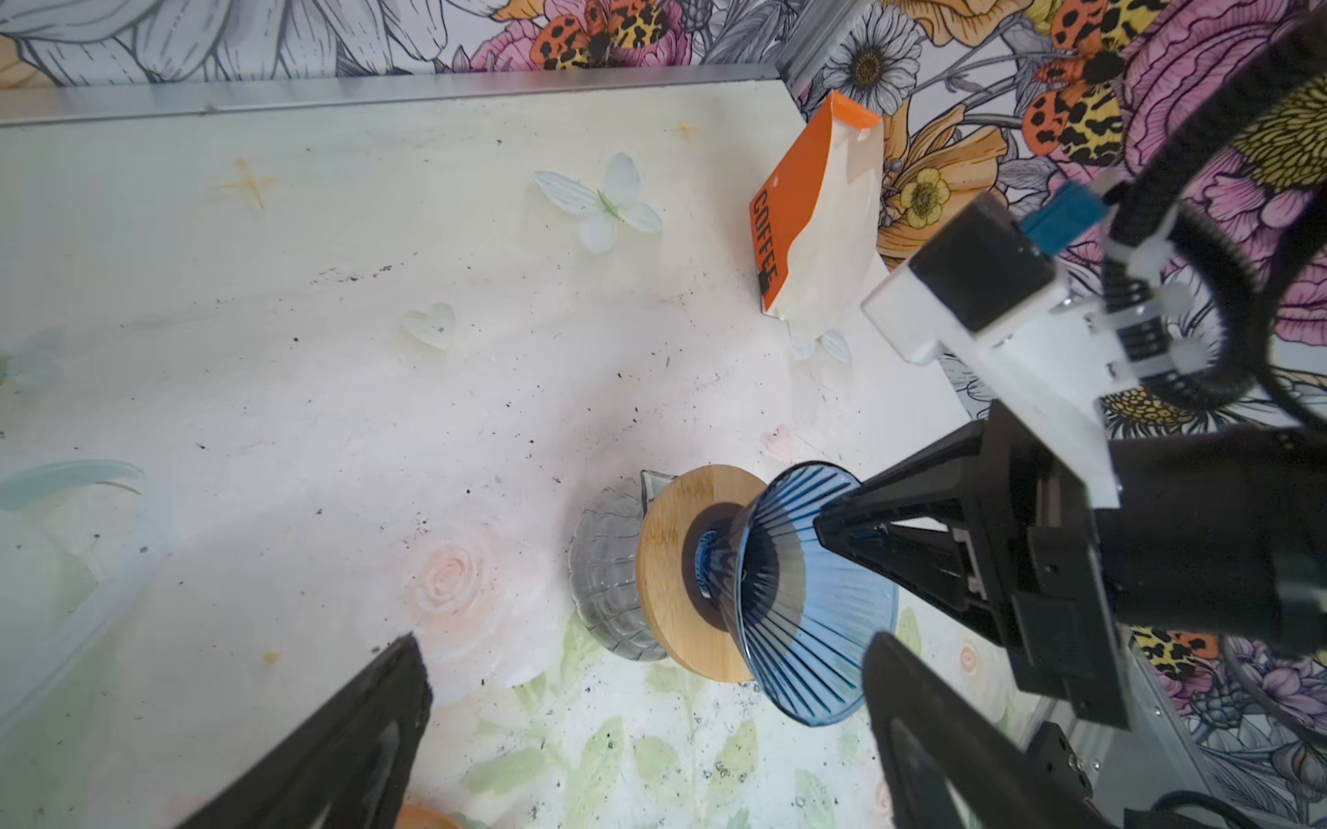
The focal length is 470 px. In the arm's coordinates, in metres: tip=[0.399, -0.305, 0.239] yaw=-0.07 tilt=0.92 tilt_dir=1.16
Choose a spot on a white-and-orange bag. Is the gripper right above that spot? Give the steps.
White-and-orange bag: at (817, 222)
Going straight down, the gripper lands at: (494, 622)
Gap right in the picture ~ 0.220 m
Gap up in the picture ~ 0.290 m
Picture right, in the arm's axes = (cos(yaw), sin(yaw)) = (cos(-0.07), sin(-0.07)) = (0.998, -0.070)
Picture up, in the arm's axes = (-sin(yaw), cos(yaw)) = (0.070, 0.998)
Move = gap right * picture right + gap up * picture up = 0.220 * (0.998, -0.070) + 0.290 * (0.070, 0.998) = (0.240, 0.274) m
Target = tip + move = (0.399, -0.305) + (0.240, 0.274) = (0.639, -0.031) m
Distance to move = sqrt(0.240**2 + 0.274**2) = 0.364 m
Lined up (within 0.02 m)? 0.364 >= 0.02, so no
